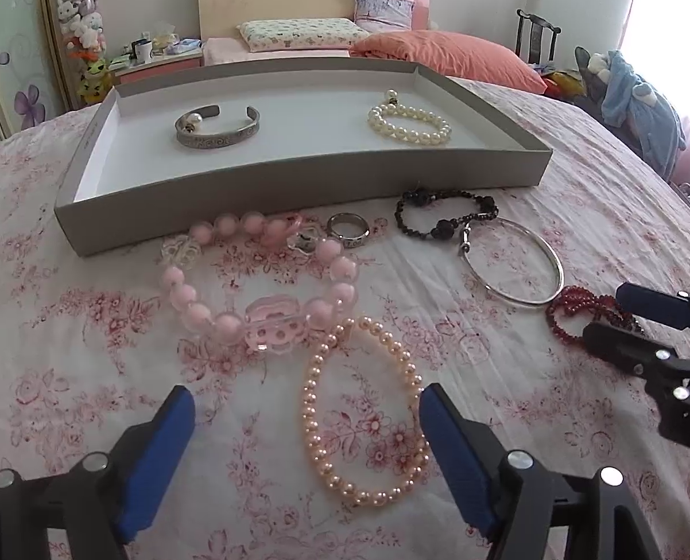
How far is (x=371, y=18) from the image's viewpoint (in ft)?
5.594

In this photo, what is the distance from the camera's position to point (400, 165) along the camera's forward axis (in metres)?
0.185

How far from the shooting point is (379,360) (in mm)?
135

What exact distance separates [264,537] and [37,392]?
111 millimetres

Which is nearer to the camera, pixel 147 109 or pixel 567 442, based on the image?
pixel 567 442

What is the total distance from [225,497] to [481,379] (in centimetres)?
10.8

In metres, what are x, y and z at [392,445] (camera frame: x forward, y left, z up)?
(0.113, -0.018, -0.057)

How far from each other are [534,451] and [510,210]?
0.525 ft

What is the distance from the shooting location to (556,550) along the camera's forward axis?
0.087m

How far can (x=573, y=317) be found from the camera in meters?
0.165

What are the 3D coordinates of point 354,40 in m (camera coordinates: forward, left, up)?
(1.538, -0.083, 1.253)

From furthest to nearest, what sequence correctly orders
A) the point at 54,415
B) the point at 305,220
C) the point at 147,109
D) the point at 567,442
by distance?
the point at 147,109 → the point at 305,220 → the point at 567,442 → the point at 54,415

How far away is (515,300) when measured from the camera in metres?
0.165

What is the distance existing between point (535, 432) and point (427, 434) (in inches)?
2.27

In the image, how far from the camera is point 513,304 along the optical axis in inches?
6.47

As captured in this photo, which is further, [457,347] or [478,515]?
[457,347]

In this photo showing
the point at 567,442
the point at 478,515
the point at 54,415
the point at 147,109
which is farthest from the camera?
the point at 147,109

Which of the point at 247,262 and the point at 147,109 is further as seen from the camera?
the point at 147,109

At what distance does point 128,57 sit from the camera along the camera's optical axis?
4.404 feet

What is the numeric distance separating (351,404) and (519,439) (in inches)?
2.80

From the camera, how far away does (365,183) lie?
18.7cm

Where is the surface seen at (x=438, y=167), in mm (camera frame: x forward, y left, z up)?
(196, -56, 66)

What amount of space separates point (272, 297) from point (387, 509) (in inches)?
3.65
